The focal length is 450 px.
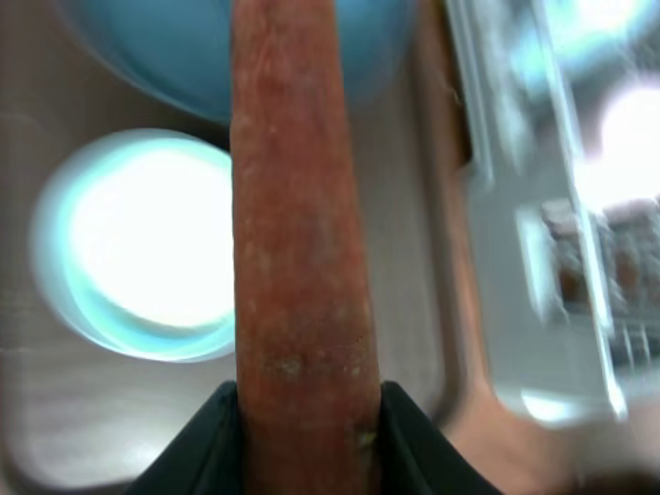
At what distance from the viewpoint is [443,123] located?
1.093 feet

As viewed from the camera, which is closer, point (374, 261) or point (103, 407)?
point (103, 407)

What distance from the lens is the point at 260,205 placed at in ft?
0.30

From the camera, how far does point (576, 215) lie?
252mm

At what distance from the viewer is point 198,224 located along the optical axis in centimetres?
27.5

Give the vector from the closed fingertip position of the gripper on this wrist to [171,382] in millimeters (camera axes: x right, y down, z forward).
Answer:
(-93, 51, 180)

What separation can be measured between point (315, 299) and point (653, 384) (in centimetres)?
33.2

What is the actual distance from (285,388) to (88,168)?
0.25 m

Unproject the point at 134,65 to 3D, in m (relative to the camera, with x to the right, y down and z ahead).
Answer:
(-0.128, -0.119, 0.283)

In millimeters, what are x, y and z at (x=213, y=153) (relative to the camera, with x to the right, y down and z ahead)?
(-66, -53, 250)

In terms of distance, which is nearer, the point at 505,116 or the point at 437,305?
the point at 505,116

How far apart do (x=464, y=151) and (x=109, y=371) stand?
28.5 centimetres

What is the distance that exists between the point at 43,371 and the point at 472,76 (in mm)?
340

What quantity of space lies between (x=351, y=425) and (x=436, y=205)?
0.27 m

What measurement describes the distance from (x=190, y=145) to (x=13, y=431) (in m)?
0.20

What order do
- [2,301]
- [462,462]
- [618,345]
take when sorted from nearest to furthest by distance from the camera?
[462,462]
[2,301]
[618,345]

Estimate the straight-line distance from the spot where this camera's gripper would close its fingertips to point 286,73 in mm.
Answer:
72

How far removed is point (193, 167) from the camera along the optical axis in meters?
0.26

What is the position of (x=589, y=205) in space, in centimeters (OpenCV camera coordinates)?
(13.9, -2.3, 24.7)

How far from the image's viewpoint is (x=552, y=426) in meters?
0.34

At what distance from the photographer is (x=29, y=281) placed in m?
0.26

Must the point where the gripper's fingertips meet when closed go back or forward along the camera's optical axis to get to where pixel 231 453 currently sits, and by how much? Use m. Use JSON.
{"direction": "back", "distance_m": 0.019}

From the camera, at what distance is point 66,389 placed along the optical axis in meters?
0.26

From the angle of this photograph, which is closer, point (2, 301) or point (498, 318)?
point (2, 301)

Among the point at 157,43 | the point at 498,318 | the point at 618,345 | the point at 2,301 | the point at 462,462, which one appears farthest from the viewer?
the point at 618,345

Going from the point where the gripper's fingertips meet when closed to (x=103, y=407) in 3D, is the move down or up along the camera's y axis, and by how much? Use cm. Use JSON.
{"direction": "down", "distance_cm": 6.4}

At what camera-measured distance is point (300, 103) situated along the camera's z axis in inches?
3.76
